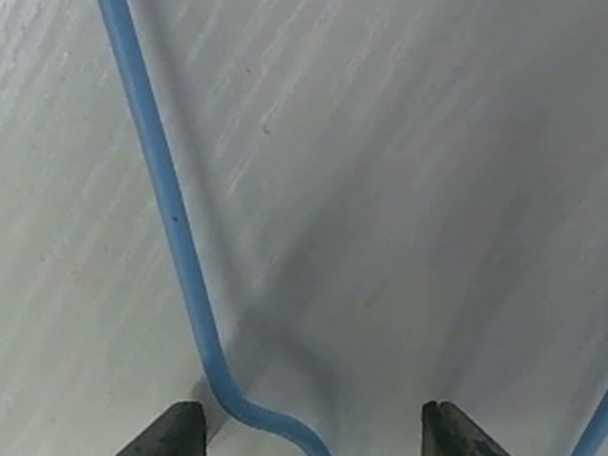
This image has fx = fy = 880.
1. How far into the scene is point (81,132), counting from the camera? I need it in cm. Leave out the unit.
13.5
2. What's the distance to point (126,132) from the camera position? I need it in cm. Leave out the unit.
13.5
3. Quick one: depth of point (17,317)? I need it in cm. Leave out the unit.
14.5
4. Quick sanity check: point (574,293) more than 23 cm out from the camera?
Nope.
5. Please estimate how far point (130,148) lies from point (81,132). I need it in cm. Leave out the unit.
0.8
